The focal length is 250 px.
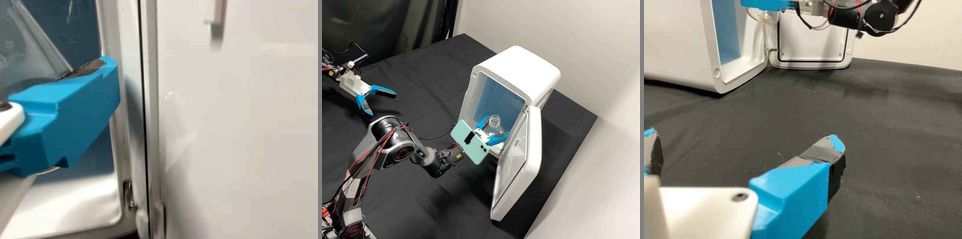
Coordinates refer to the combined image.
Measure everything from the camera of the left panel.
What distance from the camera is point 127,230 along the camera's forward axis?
0.877 feet

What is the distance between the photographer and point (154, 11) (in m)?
0.152

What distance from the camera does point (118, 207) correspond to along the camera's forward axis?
0.878 ft

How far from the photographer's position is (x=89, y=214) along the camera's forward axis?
265 millimetres

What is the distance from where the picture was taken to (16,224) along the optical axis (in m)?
0.253

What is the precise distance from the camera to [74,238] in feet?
0.858

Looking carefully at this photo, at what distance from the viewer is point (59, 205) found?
26.7 cm

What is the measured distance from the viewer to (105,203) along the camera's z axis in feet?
0.887
